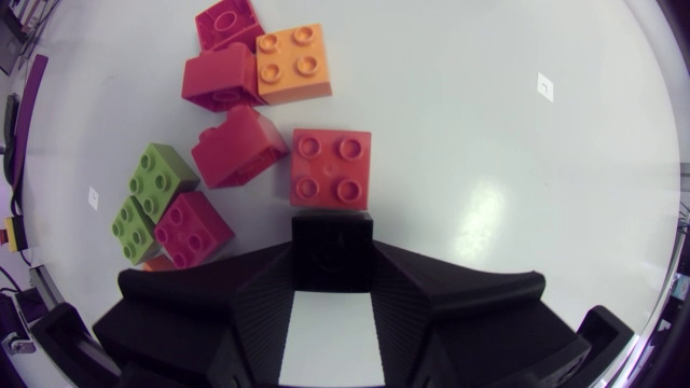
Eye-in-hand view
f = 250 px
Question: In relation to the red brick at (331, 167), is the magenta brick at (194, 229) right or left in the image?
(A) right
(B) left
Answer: B

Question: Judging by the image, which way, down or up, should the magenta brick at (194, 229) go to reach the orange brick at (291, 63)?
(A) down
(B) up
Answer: B

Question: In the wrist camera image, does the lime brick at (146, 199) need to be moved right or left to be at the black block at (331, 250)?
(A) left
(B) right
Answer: B

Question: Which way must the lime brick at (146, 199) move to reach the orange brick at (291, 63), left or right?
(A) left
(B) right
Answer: B

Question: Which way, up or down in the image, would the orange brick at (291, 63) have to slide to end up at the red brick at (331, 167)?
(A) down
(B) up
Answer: A

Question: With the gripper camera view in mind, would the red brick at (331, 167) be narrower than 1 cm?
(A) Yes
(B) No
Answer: B

